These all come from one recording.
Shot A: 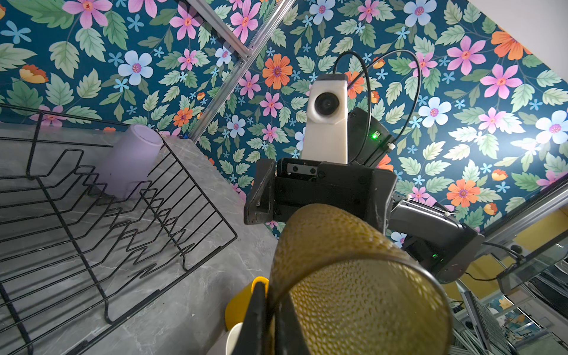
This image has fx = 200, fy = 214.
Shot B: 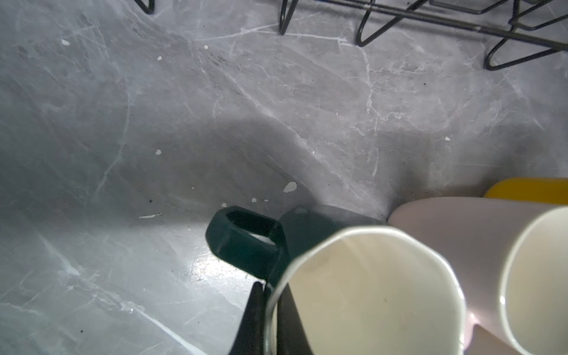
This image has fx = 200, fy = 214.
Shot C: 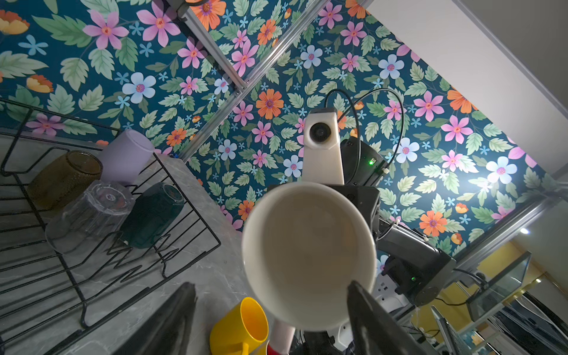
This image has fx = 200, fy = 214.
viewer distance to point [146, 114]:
62 cm.
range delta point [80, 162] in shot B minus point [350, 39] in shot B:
-3 cm.
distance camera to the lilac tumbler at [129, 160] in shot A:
38 cm.
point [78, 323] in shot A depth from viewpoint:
27 cm.
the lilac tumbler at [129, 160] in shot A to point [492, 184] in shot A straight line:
101 cm.
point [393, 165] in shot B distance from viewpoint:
20 cm.
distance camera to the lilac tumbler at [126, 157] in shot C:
38 cm.
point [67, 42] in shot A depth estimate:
38 cm.
